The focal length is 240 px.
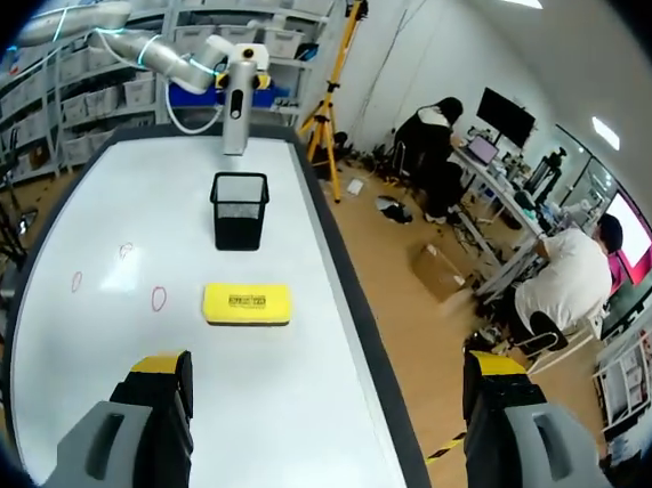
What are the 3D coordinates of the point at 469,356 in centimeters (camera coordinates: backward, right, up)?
(-8.3, 6.3, -4.9)

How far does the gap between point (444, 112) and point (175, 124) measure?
5.571 ft

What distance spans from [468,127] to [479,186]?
105.9 cm

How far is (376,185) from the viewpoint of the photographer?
92.74 inches

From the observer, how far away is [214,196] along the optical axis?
286 millimetres

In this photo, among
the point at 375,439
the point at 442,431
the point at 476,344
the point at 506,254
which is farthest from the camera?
the point at 506,254

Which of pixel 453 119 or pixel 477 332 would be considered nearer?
pixel 477 332

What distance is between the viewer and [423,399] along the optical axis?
100.5cm

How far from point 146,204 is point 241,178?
0.219 metres

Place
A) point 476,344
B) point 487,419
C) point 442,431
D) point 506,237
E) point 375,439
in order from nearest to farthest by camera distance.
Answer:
point 487,419 → point 375,439 → point 442,431 → point 476,344 → point 506,237

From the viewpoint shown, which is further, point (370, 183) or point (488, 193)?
point (488, 193)

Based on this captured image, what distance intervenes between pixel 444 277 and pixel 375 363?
4.251 feet

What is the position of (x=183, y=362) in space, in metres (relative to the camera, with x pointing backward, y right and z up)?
(-0.075, -0.057, -0.046)

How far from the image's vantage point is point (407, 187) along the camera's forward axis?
2.427m

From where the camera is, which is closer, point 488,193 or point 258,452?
point 258,452

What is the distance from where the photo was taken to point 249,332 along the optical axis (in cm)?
27.6

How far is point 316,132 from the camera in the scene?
73.20 inches

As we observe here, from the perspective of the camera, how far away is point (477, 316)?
150.9cm

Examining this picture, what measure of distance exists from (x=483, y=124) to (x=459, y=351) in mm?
3383

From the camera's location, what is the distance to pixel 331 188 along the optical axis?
202.4 cm

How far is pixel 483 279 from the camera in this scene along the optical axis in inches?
71.68

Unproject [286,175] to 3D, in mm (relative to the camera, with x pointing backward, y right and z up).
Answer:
(-544, -93, 162)

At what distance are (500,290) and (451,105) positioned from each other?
4.716 ft
